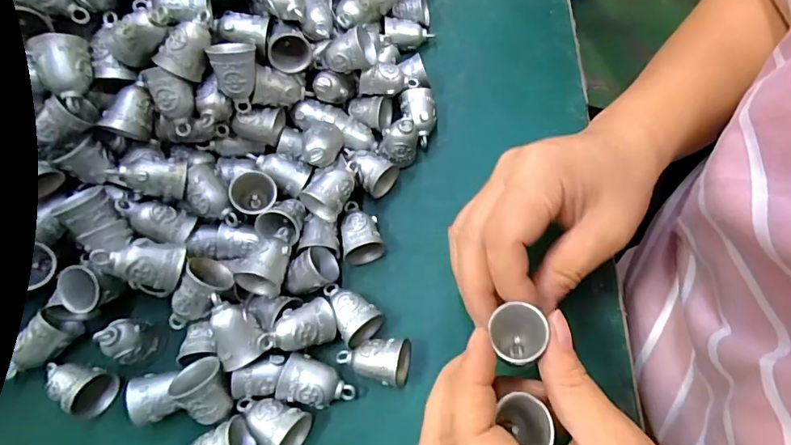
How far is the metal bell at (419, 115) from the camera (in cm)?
31.8
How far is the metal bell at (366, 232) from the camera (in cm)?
28.5
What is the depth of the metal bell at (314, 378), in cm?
24.8
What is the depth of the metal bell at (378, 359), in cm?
25.3
